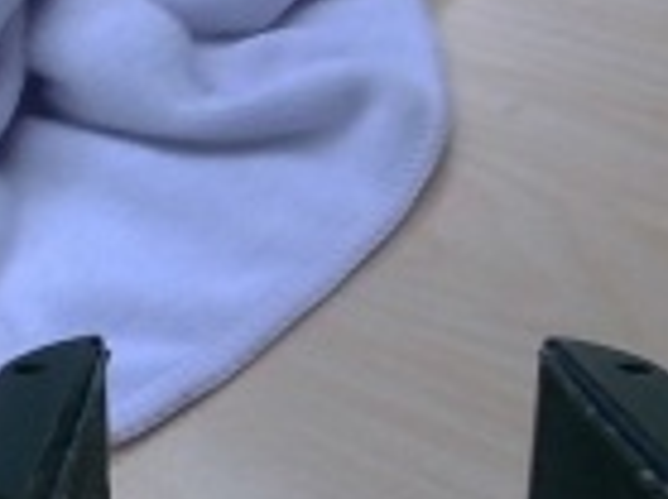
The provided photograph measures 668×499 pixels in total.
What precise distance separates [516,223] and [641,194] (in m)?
0.025

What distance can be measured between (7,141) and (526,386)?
14.0cm

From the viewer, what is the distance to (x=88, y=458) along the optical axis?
87 mm

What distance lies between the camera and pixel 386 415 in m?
0.185

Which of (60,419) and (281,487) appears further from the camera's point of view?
(281,487)

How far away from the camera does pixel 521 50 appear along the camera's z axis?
0.836 feet

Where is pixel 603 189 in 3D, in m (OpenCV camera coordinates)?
(0.053, -0.012, 0.218)

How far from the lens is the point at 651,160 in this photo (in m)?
0.222

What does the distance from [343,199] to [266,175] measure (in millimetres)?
20

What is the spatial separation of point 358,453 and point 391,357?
0.075ft

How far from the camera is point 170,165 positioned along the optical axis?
0.239 meters

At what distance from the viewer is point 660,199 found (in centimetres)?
21.3

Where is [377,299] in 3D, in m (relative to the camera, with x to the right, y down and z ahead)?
(0.008, 0.010, 0.205)

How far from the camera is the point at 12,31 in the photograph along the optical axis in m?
0.244

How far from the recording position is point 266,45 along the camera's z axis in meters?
0.264

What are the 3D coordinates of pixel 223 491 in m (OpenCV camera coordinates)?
(-0.019, 0.042, 0.178)

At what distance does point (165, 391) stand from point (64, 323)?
3.2 cm

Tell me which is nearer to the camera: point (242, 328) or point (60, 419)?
point (60, 419)

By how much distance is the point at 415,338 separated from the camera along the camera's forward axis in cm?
19.7

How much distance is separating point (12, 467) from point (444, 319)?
0.132 metres
